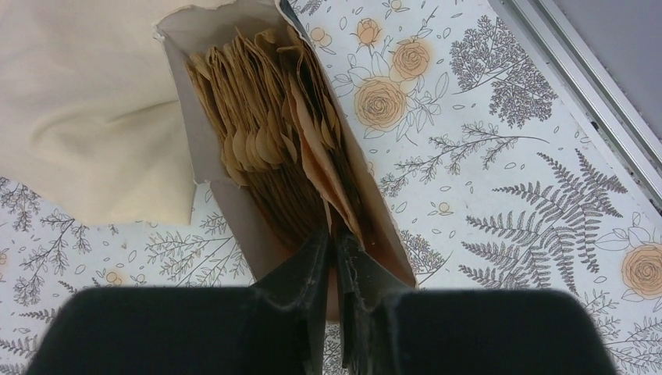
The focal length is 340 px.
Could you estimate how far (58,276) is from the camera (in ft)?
0.89

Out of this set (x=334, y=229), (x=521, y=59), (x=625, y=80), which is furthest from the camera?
(x=625, y=80)

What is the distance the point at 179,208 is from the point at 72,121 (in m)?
0.09

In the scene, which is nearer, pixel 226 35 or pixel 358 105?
pixel 226 35

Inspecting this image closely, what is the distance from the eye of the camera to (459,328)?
1.22 inches

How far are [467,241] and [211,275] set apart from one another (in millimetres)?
200

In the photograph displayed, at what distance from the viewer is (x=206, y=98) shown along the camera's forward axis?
5.68 inches

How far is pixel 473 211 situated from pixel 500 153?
48 millimetres

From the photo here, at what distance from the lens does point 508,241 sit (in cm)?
25.4

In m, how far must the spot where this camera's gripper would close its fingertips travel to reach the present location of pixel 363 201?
0.02

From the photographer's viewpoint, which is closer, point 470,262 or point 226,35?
point 226,35

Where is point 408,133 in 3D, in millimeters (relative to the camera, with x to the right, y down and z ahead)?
(57, -44, 256)

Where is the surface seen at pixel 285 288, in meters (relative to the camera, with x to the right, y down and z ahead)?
(-0.011, 0.023, 0.079)

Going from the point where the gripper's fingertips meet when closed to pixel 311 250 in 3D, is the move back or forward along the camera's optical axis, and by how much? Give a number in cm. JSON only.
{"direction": "back", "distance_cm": 3.9}

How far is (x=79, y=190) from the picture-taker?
223 mm

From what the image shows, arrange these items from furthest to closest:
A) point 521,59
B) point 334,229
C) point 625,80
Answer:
point 625,80
point 521,59
point 334,229

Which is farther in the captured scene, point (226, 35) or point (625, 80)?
point (625, 80)

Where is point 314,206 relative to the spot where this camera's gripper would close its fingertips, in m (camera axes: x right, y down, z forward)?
(-0.008, -0.012, 0.002)

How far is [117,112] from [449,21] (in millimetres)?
242

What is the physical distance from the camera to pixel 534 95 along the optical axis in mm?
252

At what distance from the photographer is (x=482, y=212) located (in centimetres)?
25.5

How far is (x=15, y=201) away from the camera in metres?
0.27

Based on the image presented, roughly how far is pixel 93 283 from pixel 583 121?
1.323ft

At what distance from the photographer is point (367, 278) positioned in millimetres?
86

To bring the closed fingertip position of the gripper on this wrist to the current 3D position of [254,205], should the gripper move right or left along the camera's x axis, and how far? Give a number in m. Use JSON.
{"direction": "left", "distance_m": 0.035}

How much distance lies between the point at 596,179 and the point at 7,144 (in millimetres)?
405

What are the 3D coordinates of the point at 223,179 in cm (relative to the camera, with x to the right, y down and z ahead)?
(-4.7, -0.5, 14.3)
